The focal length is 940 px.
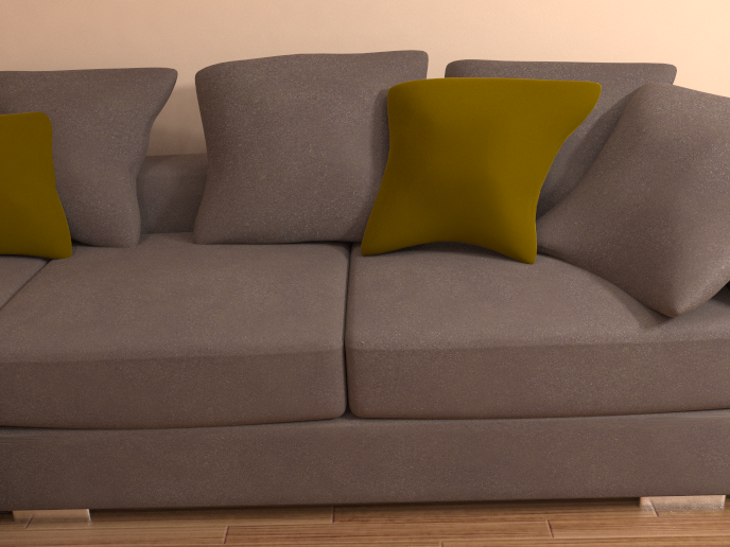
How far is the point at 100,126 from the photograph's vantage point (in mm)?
3119

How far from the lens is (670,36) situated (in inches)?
138

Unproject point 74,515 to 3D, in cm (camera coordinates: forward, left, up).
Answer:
(257, 81, -68)

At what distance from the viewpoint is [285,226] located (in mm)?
2982

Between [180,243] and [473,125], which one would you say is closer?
[473,125]

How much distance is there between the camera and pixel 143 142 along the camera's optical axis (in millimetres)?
3171

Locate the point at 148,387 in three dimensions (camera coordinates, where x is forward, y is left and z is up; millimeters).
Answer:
(2385, 558, -293)

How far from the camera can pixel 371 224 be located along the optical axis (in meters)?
2.89

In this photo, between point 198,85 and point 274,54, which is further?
point 274,54

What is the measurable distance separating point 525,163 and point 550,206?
0.24 m

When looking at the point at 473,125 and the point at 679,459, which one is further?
the point at 473,125

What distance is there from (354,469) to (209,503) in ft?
1.35

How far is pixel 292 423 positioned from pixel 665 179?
3.77 ft

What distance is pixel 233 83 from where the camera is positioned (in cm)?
303

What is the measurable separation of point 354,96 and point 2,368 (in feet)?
4.44

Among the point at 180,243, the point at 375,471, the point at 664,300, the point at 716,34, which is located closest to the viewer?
the point at 664,300

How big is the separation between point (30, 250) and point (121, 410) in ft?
2.85

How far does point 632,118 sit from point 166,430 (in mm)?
1559

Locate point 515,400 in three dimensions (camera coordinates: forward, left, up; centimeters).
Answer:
(239, -38, -32)

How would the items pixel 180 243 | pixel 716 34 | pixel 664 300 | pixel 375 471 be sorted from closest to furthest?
pixel 664 300
pixel 375 471
pixel 180 243
pixel 716 34

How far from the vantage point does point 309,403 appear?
2.40 metres

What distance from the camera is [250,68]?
3.06 m

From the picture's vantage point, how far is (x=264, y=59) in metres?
3.10
